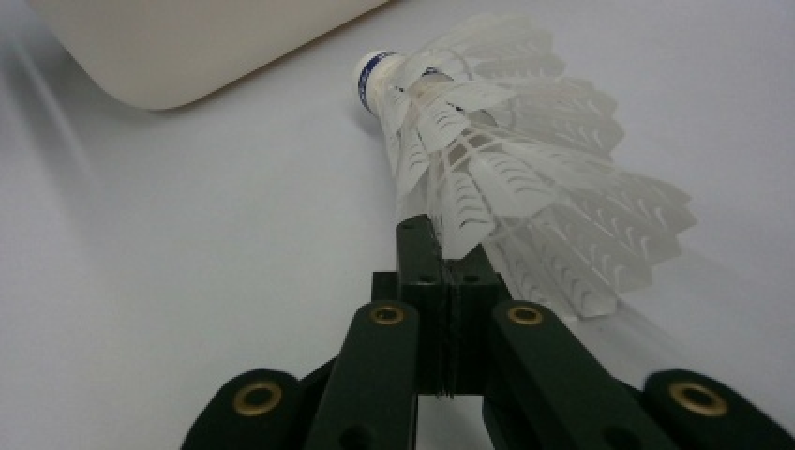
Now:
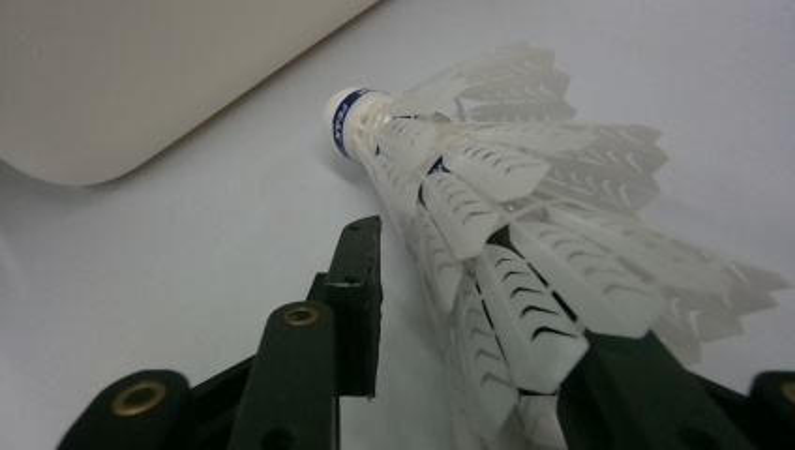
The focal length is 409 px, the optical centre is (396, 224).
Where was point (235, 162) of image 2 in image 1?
[275, 107]
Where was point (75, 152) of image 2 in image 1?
[148, 78]
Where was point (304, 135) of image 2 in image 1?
[337, 94]
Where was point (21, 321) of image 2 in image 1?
[88, 206]
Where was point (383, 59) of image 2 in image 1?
[415, 40]
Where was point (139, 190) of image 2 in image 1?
[192, 120]
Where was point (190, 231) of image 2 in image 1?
[230, 156]
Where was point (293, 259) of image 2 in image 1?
[311, 187]
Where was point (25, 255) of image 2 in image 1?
[95, 158]
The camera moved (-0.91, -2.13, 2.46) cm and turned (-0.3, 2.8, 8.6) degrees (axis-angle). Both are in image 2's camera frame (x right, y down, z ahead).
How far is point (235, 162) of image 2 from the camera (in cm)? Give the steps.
Match in image 1: (275, 107)
Lens distortion: small
Corrected for the turn = (275, 107) rotated by (0.3, -2.8, -8.6) degrees = (236, 124)
Parallax in y = 124 - 162 = -38 px
Pixels from centre = 124 - 224 = -100 px
Depth = (focal length * move down - pixels from centre * move ahead) / parallax = (409 * (-2.13) - (-100) * 2.46) / (-38) = (-871.17 - (-246)) / (-38) = -625.17 / (-38) = 16.5 cm
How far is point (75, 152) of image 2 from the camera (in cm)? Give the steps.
Match in image 1: (148, 78)
Lens distortion: small
Corrected for the turn = (148, 78) rotated by (0.3, -2.8, -8.6) degrees = (99, 112)
Parallax in y = 112 - 152 = -40 px
Pixels from centre = 112 - 224 = -112 px
Depth = (focal length * move down - pixels from centre * move ahead) / parallax = (409 * (-2.13) - (-112) * 2.46) / (-40) = (-871.17 - (-275.52)) / (-40) = -595.65 / (-40) = 14.9 cm
